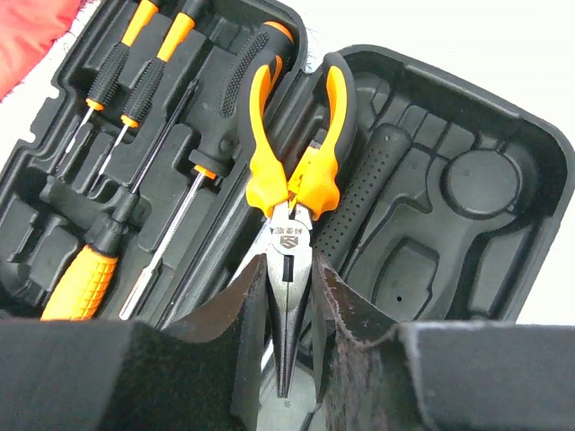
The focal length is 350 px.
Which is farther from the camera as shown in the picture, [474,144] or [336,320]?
[474,144]

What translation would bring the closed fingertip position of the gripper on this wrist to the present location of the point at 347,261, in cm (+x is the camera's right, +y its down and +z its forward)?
(3.3, 0.5, 5.0)

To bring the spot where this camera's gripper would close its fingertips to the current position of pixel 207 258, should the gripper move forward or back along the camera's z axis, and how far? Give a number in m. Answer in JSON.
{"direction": "forward", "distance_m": 0.046}

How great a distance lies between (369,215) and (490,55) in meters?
0.124

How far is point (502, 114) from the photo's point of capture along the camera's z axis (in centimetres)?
17.5

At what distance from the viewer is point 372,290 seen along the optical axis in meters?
0.198

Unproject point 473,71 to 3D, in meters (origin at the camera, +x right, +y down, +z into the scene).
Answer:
(0.110, -0.089, 0.210)

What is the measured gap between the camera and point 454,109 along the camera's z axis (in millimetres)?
192

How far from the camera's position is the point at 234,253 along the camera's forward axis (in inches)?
7.81

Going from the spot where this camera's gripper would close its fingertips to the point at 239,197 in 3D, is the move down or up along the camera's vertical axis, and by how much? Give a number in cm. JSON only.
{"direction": "up", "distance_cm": 3.1}

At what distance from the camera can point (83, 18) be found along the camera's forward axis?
0.267 meters

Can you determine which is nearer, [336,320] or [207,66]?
[336,320]

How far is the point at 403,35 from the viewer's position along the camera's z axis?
0.220 meters

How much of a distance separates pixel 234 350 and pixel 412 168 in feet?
0.499

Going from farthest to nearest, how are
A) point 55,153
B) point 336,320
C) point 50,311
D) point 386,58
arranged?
point 55,153
point 50,311
point 386,58
point 336,320

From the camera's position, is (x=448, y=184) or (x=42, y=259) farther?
(x=42, y=259)

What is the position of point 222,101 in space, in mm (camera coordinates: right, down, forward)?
(-40, -68, 204)

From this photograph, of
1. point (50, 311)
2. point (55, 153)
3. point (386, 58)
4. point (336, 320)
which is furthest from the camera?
point (55, 153)

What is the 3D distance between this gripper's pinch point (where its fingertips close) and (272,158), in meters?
0.046

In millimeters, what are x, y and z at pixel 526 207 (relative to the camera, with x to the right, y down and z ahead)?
(121, -6, 179)

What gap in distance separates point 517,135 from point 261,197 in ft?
0.453

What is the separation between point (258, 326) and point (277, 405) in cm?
9.5

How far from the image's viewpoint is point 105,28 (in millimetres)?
230

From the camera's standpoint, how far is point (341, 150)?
0.513 ft

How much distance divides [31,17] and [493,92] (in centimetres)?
32.2

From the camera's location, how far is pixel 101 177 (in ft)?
0.741

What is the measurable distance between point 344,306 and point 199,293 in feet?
0.408
